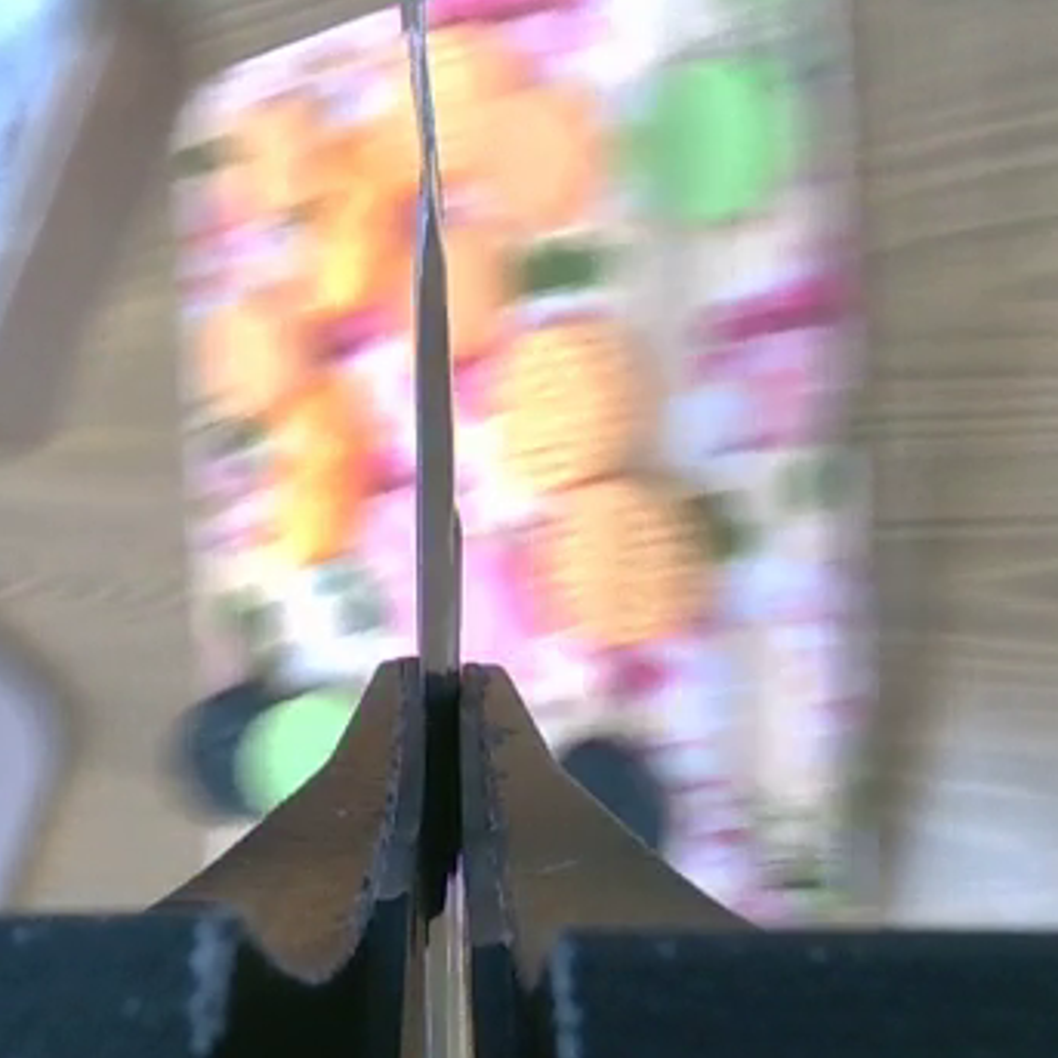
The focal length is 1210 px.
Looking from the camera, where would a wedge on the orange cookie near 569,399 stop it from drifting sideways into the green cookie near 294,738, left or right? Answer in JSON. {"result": "left"}
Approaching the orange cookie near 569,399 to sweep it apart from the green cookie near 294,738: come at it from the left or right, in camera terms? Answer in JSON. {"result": "left"}
